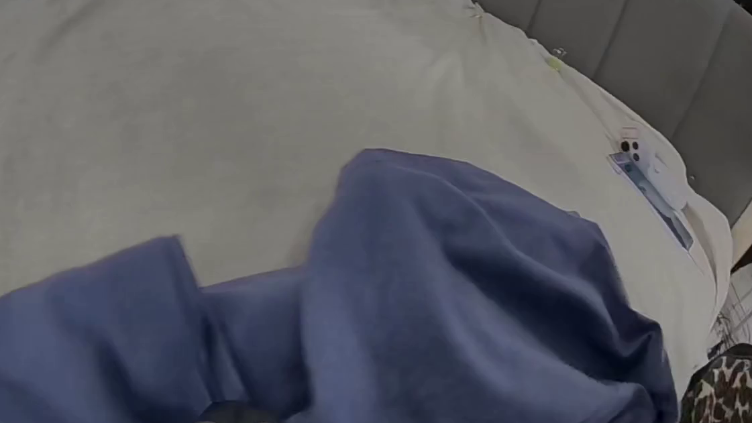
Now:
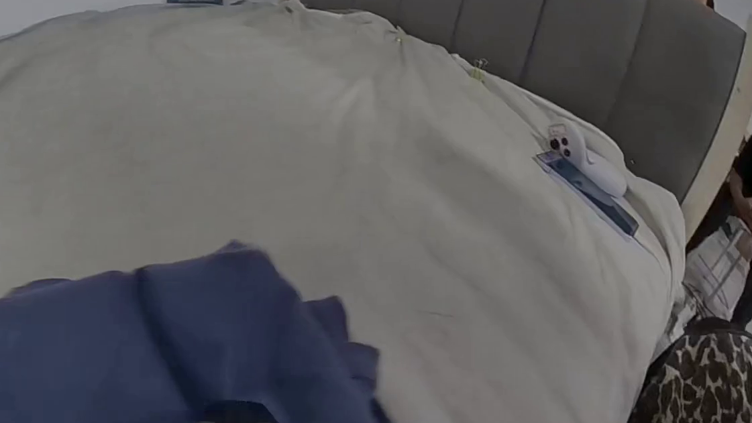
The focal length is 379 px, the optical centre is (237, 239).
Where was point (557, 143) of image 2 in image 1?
[627, 146]
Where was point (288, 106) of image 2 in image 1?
[381, 69]
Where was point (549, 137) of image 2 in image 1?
[620, 138]
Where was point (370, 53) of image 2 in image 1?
[452, 27]
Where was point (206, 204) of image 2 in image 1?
[316, 160]
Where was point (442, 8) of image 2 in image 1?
out of view
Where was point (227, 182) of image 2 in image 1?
[333, 139]
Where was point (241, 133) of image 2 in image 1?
[341, 91]
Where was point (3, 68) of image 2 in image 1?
[74, 4]
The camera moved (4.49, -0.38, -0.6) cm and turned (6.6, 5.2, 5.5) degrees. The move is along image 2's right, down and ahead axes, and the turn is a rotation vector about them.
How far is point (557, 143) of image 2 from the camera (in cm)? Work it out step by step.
In image 1: (627, 146)
Lens distortion: too large to triangulate
Depth ≈ 36.1 cm
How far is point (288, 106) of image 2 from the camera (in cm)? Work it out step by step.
In image 1: (381, 69)
Lens distortion: too large to triangulate
Depth ≈ 36.9 cm
